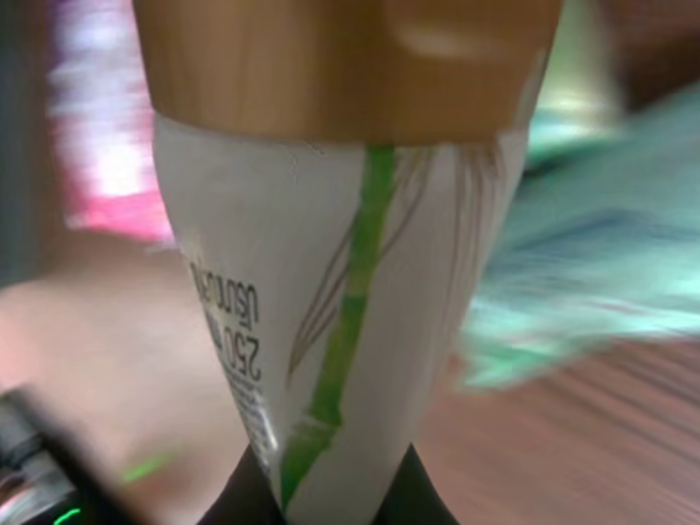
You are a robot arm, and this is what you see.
**How much is the distance from point (x=607, y=143) to point (x=352, y=451), in m?**
0.140

**Is point (x=515, y=371) further away from the camera than point (x=579, y=220)? True or false?**
True

**From the camera's viewpoint, is point (x=352, y=451) closer in than point (x=645, y=66)? True or false?**
True

**How long would a straight line from point (x=645, y=66) to point (x=476, y=479) be, in m?**
0.178

**depth check: point (x=658, y=448) vs point (x=476, y=479), which is farther**
point (x=476, y=479)

**What is the distance between the camera and point (x=607, y=143), in m?**
0.157

